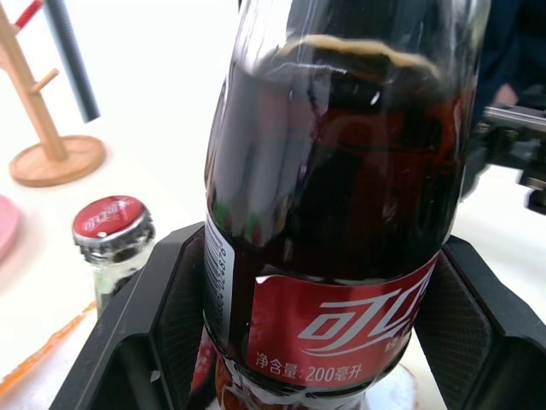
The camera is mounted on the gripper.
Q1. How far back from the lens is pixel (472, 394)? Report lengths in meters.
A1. 0.064 meters

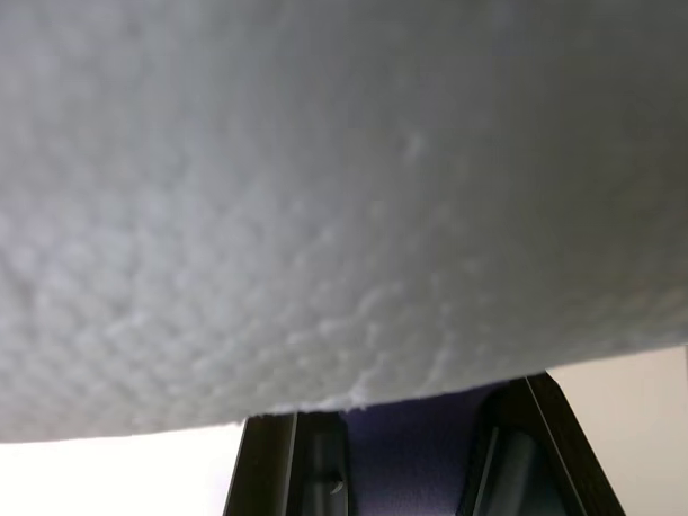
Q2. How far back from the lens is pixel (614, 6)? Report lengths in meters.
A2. 0.037 meters

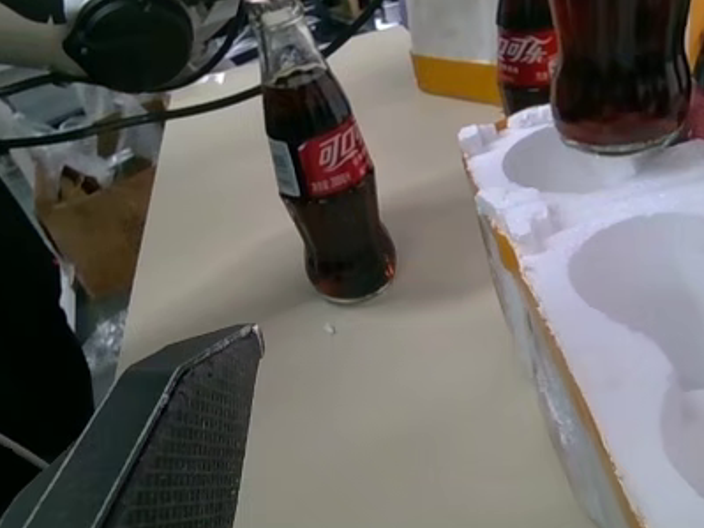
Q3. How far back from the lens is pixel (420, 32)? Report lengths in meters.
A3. 0.600 meters

